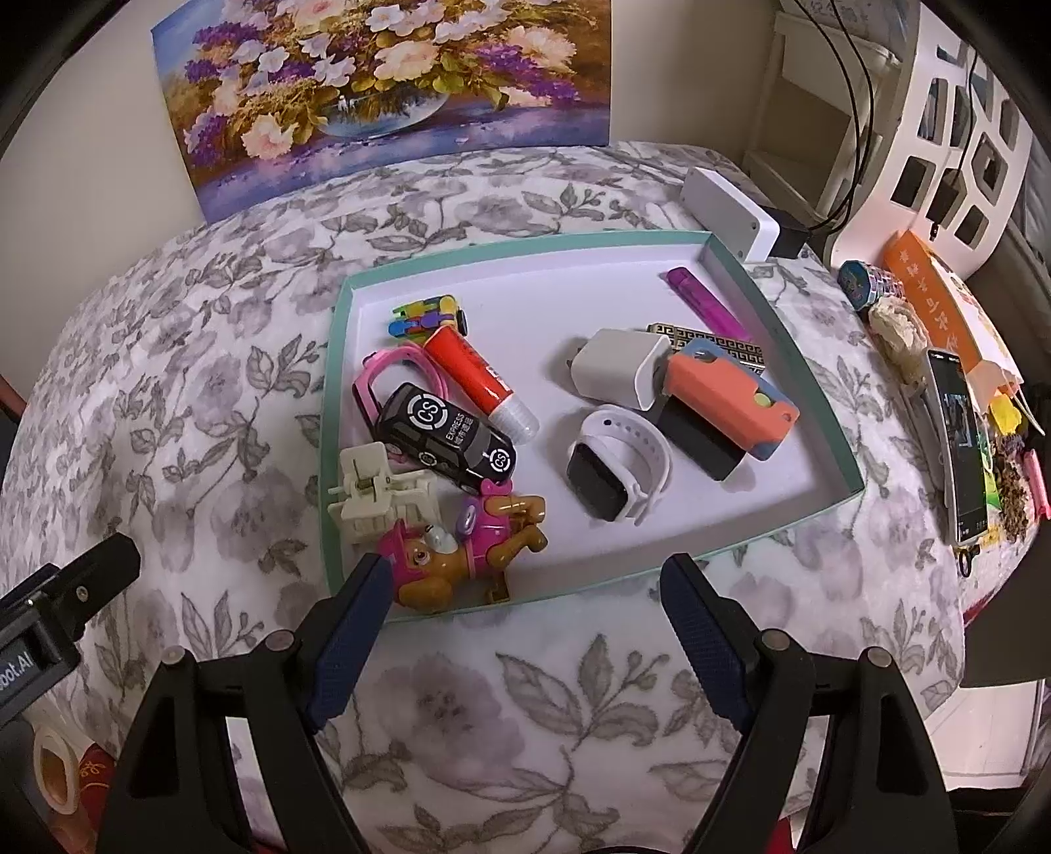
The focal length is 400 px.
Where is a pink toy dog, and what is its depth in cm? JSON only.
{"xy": [466, 559], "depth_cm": 16.8}
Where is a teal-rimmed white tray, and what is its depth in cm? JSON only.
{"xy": [820, 421], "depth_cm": 20.4}
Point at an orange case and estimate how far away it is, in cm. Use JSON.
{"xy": [728, 401], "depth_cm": 17.2}
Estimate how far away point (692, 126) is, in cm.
41.5
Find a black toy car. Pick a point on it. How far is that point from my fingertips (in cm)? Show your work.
Where the fingertips would meet: pixel (527, 562), depth: about 12.9 cm
Black toy car: pixel (446, 437), depth: about 18.2 cm
Forward = object depth - fingertip depth = 18.2 - 12.9 = 5.3 cm
Right of the fingertips: about -3.7 cm
Down from the fingertips: about -4.3 cm
Straight-line distance = sqrt(forward^2 + right^2 + down^2) = sqrt(5.3^2 + (-3.7)^2 + (-4.3)^2) = 7.8 cm
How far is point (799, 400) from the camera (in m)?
0.220
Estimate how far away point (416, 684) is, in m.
0.168
